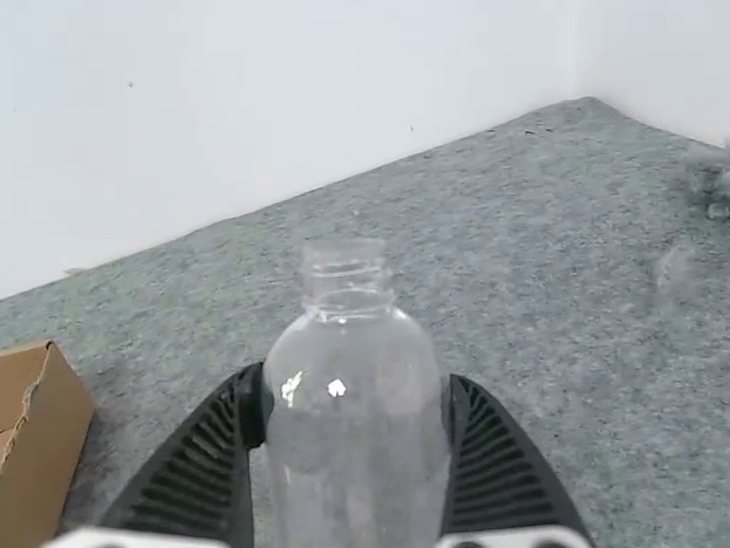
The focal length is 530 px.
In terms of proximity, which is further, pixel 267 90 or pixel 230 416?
pixel 267 90

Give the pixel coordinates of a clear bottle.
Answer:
(349, 334)

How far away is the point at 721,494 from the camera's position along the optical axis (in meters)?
0.21

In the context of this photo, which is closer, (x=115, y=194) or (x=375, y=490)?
(x=375, y=490)

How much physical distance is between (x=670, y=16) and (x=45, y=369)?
0.49 metres

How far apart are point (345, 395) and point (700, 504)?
0.609 feet

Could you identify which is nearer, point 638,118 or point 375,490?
point 375,490

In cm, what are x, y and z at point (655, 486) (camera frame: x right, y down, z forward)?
(12.3, 9.0, 22.1)

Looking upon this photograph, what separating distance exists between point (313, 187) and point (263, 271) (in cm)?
12.5

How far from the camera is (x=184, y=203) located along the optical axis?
460 mm

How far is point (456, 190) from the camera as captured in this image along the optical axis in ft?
1.42

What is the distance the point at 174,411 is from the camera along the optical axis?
30.0 centimetres

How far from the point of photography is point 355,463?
0.11 metres

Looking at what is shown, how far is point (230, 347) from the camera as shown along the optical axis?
332 mm

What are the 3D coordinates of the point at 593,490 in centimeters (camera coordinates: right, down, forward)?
(9.8, 9.2, 22.4)

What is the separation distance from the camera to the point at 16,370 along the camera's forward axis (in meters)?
0.30

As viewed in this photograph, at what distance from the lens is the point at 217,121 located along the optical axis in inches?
16.96

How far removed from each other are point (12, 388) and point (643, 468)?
13.04 inches
